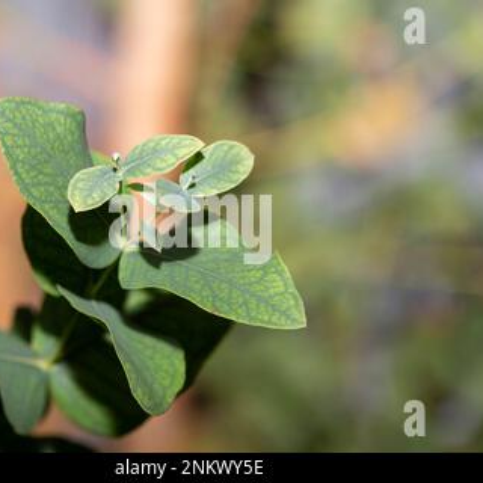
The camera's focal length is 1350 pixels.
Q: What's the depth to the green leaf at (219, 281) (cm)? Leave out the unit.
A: 29.0
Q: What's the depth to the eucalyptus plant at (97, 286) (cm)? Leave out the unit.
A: 30.8
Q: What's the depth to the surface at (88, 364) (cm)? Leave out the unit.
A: 32.9
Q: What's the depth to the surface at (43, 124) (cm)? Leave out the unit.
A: 29.3
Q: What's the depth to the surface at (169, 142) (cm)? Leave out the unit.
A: 28.7
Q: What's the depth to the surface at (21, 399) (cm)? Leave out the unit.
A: 31.9
